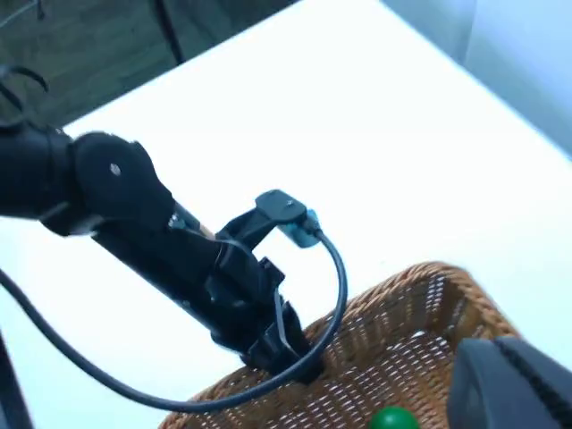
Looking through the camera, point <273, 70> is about 0.85 m away.
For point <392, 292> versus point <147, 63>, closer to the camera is point <392, 292>.
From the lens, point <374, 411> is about 0.55 m away.
